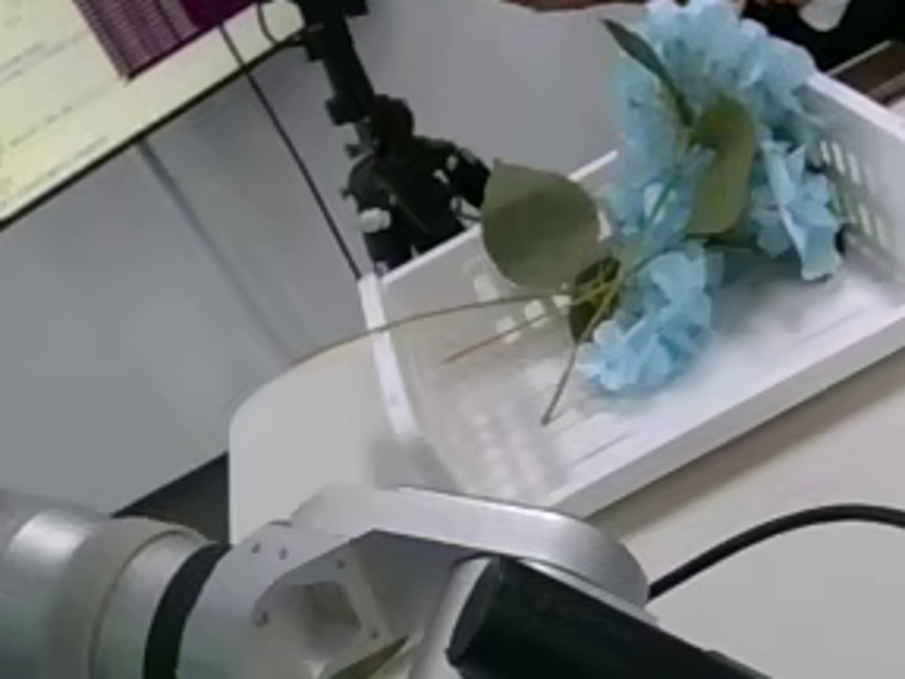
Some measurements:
The real-world width of the big leaf located at (529,227) is close to 87 mm.
The big leaf located at (529,227) is at a depth of 929 mm.
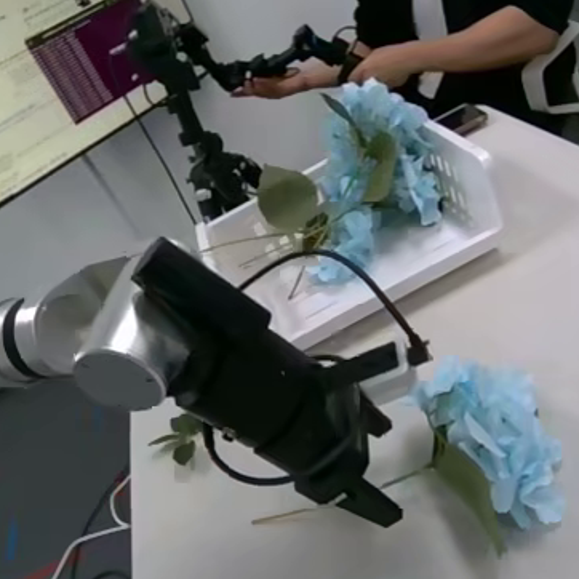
The big leaf located at (282,199) is at a depth of 929 mm.
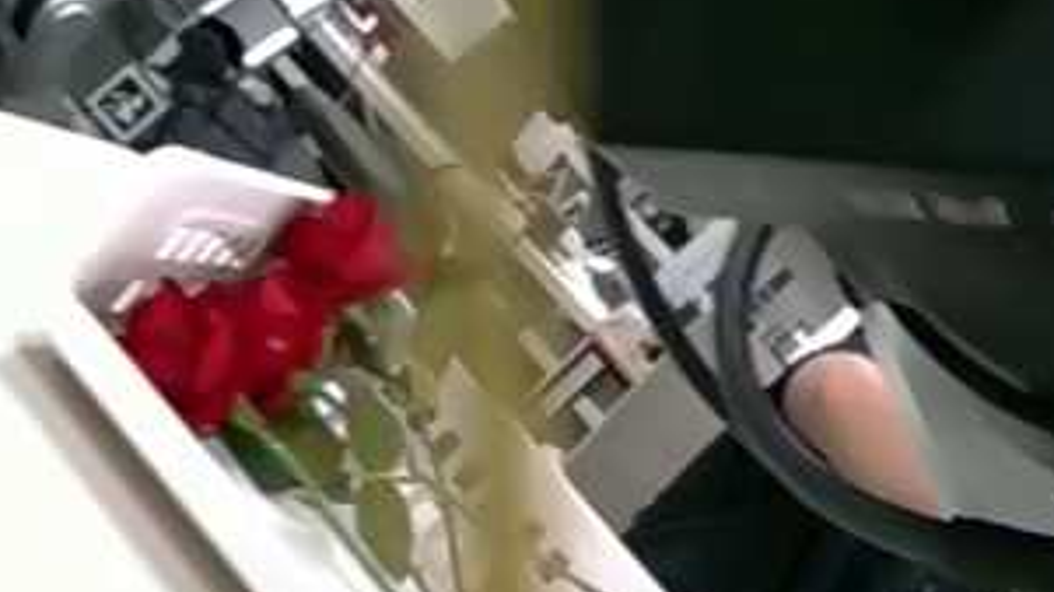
The red rose located at (348,246) is at a depth of 823 mm.
